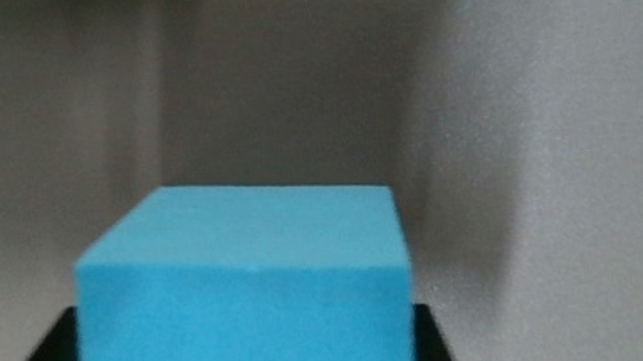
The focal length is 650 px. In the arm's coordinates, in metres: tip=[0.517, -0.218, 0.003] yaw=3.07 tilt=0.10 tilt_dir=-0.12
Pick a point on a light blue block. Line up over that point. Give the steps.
Light blue block: pixel (247, 341)
Going straight down, the gripper lands at: (253, 313)
Offset right in the image ~ 0.009 m
Offset up in the image ~ 0.028 m (as if seen from straight overhead; perspective puts the point's pixel below the landing spot)
Image right, in the arm's axes = (cos(yaw), sin(yaw)) = (cos(3.07), sin(3.07)) = (-0.997, 0.072)
Image up, in the arm's axes = (-sin(yaw), cos(yaw)) = (-0.072, -0.997)
Move = offset right * image right + offset up * image up = 0.009 * (-0.997, 0.072) + 0.028 * (-0.072, -0.997) = (-0.011, -0.027) m
Goal = tip + move = (0.517, -0.218) + (-0.011, -0.027) = (0.506, -0.245) m
Distance to move = sqrt((-0.011)**2 + (-0.027)**2) = 0.029 m
Already lined up (within 0.02 m)? 0.029 >= 0.02, so no
